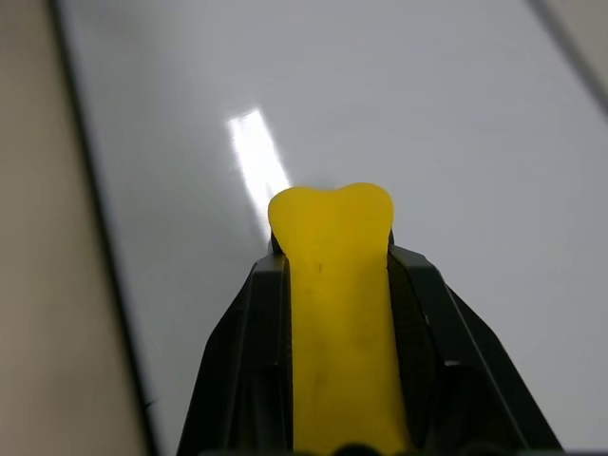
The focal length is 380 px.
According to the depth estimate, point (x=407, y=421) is 77 mm from the camera.
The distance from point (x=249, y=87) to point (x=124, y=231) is 68 mm.
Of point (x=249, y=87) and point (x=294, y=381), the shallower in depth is point (x=294, y=381).
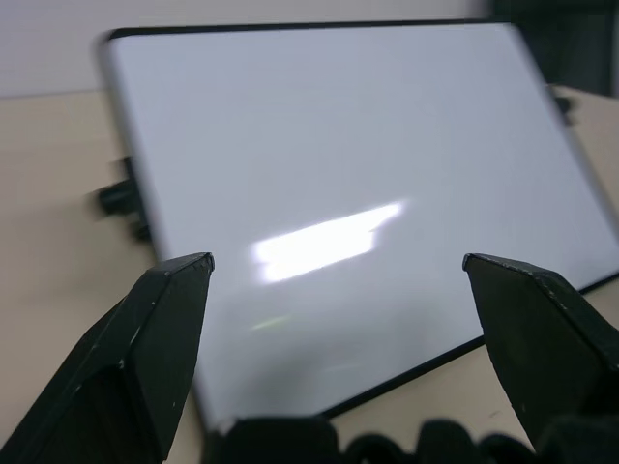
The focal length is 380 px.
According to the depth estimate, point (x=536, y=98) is 273 mm from the camera.
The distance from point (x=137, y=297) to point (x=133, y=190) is 112 mm.
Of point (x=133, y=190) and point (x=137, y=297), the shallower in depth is point (x=137, y=297).
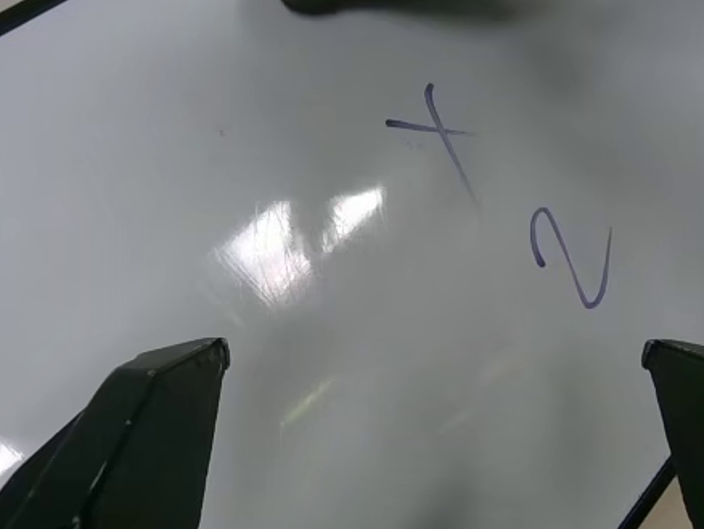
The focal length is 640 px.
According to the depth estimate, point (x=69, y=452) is 65 mm from the camera.
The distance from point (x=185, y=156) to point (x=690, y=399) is 138 mm.
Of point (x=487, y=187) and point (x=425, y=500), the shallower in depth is point (x=425, y=500).
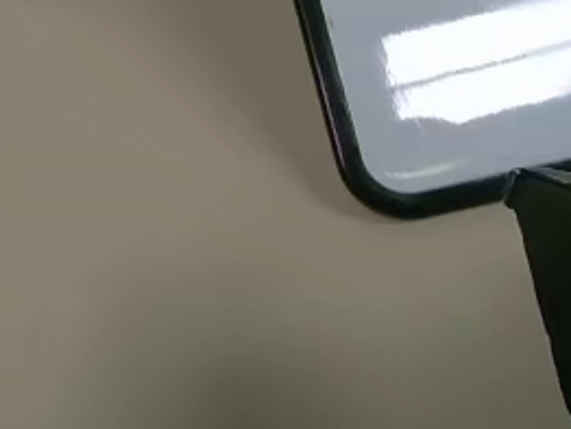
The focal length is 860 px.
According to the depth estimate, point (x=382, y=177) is 177 mm from the camera.
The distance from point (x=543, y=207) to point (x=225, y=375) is 60 mm.
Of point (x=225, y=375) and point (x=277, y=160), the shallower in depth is point (x=225, y=375).
